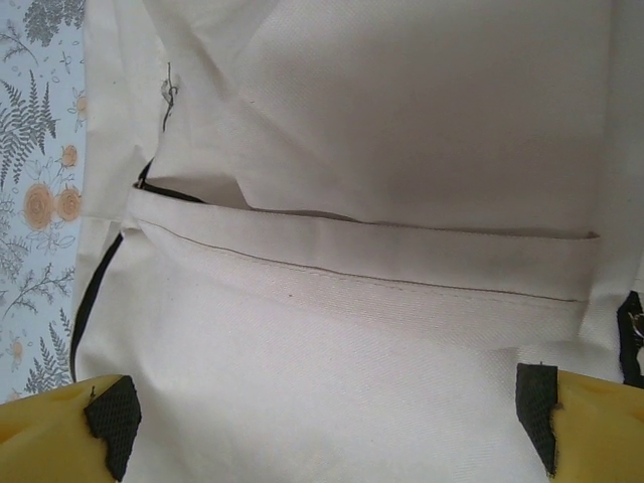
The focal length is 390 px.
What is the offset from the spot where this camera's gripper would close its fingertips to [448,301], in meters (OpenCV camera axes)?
(0.039, -0.016, 0.035)

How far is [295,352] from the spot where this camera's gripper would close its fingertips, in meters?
0.087

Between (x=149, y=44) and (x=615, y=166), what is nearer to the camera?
(x=615, y=166)

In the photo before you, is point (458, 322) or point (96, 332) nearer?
point (458, 322)

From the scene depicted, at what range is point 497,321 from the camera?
0.123 meters

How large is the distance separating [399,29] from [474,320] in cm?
9.7

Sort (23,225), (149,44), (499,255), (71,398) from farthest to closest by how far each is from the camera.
(23,225) → (149,44) → (499,255) → (71,398)

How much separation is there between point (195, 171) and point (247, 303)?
0.065 meters

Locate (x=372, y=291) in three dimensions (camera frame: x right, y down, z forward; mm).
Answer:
(17, 18, 140)

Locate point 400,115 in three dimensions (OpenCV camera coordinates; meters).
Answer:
(0.025, -0.042, 0.131)

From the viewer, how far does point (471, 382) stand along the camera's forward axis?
0.476 feet

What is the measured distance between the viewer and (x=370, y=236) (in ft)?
0.454

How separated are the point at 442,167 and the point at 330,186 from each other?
39 mm

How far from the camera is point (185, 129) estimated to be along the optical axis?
0.615 feet

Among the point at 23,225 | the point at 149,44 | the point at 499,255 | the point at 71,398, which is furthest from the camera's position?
the point at 23,225

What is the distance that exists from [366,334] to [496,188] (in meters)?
0.075

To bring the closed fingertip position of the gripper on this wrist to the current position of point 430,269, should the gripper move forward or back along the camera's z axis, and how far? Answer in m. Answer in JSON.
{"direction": "forward", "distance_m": 0.035}

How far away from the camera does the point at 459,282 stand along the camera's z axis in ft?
0.410

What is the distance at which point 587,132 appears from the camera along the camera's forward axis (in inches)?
4.68

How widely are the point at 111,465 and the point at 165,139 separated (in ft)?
0.503

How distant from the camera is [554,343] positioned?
0.441 ft

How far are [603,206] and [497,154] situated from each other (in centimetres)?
4.1

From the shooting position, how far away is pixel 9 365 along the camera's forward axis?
352 millimetres

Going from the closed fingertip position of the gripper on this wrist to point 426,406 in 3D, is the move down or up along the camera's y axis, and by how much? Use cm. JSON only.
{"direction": "down", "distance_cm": 3.0}

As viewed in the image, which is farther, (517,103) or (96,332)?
(96,332)

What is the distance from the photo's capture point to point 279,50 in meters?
0.139

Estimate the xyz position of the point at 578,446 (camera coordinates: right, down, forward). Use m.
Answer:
(0.048, 0.039, 0.074)
